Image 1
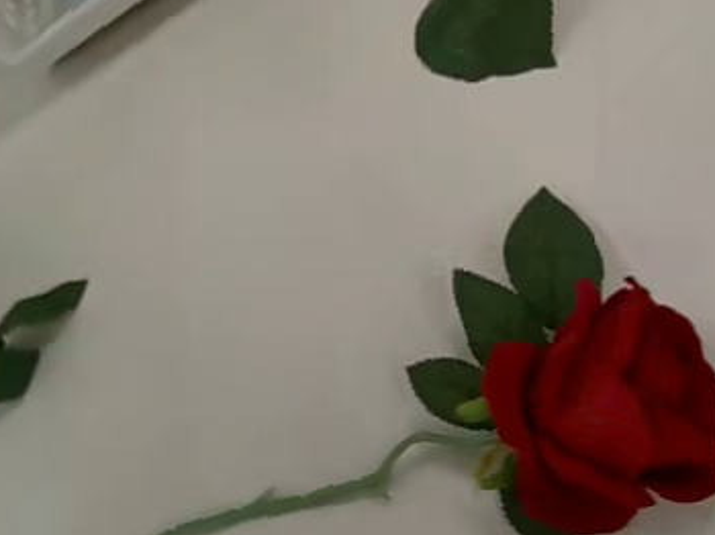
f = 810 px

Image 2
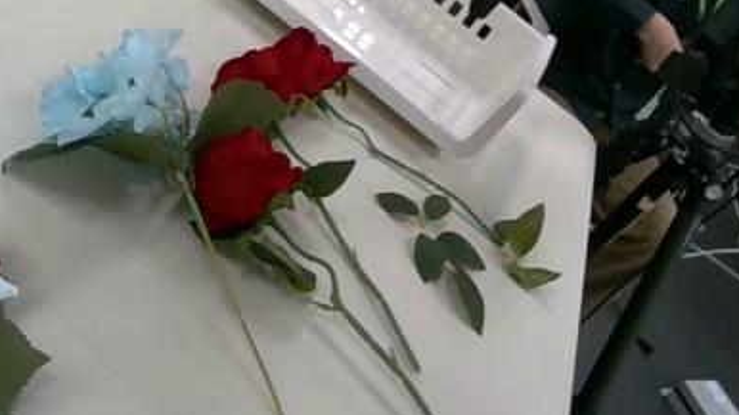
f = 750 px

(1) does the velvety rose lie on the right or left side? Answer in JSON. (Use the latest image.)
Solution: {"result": "left"}
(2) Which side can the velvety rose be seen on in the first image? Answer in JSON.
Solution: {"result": "right"}
